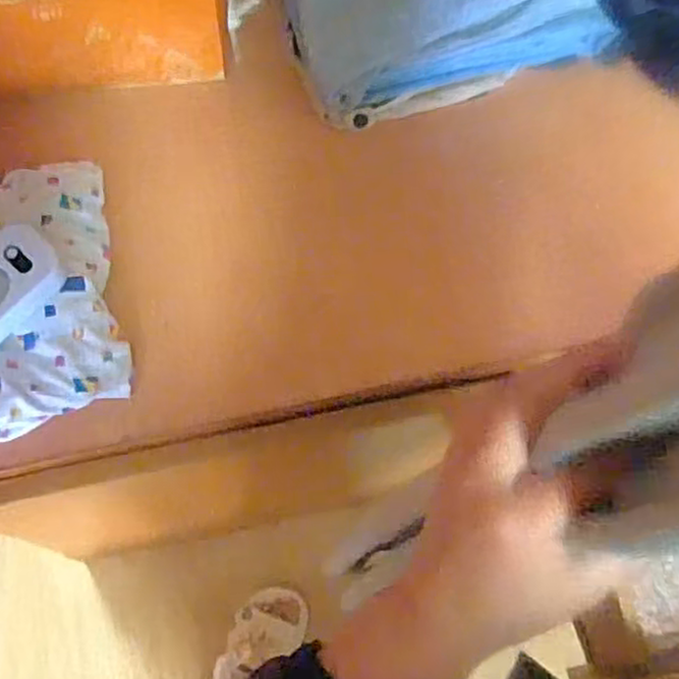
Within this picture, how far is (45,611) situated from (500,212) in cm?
94.5

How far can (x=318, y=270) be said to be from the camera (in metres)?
0.697

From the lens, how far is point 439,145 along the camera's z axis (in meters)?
0.739

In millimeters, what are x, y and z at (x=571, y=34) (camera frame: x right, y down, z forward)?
(235, -312, 741)

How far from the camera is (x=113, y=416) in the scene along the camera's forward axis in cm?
66.5

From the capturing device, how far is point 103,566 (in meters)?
1.195

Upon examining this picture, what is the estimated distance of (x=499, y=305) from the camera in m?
0.687

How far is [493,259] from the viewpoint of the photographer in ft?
2.305

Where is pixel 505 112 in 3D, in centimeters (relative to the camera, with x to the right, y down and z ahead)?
(17.2, -23.8, 76.3)

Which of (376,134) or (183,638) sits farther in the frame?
(183,638)

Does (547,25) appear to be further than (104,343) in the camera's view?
Yes

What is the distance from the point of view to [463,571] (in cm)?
31.0

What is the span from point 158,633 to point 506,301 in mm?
826

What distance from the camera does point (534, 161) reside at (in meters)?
0.747

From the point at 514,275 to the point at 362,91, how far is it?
228 mm

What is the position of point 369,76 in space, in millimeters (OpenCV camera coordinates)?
(28, -254, 692)

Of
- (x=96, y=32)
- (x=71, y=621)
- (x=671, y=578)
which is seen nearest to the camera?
(x=96, y=32)

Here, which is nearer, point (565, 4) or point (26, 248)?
point (26, 248)

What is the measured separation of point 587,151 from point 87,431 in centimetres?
56.4

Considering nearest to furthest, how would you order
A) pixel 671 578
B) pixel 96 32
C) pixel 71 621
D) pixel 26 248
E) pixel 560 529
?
1. pixel 560 529
2. pixel 26 248
3. pixel 96 32
4. pixel 671 578
5. pixel 71 621

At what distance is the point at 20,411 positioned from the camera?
60.3 centimetres

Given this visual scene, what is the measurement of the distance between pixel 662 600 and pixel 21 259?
2.462 feet

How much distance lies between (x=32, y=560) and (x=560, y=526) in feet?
3.587
